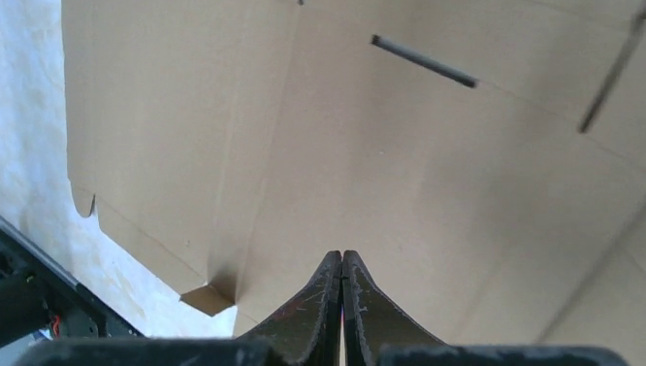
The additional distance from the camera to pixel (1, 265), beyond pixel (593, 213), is thirty-two centimetres.
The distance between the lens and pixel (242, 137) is twenty-five centimetres.
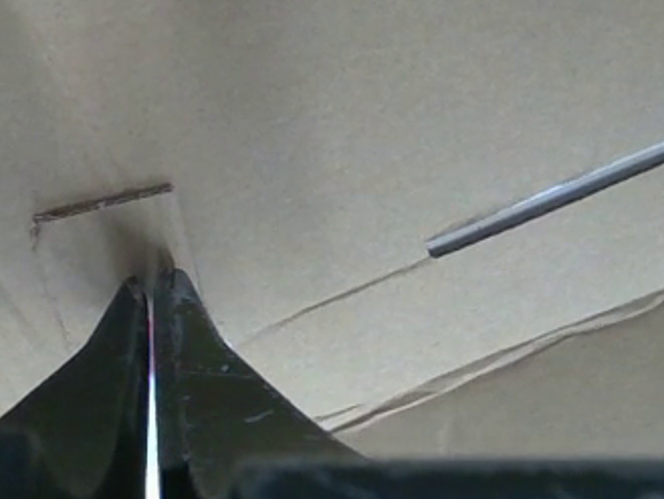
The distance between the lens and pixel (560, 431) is twenty centimetres.
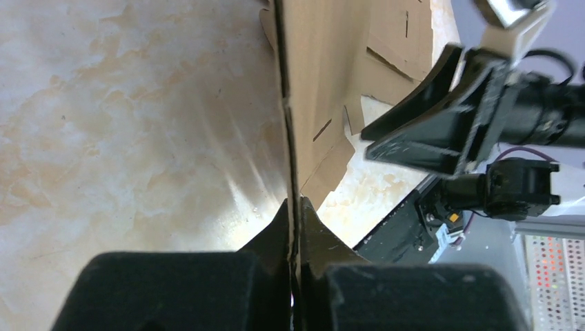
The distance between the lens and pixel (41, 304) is nineteen centimetres.
